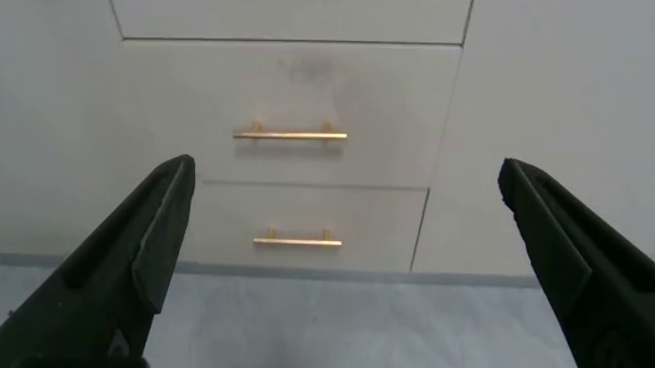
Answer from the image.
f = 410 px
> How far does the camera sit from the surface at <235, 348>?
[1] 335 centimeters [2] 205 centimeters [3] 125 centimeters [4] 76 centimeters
4
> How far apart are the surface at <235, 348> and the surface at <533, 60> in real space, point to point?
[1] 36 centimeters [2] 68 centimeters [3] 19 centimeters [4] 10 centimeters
2
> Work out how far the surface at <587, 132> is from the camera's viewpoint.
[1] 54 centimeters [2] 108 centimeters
1
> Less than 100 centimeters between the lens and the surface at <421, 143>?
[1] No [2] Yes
2
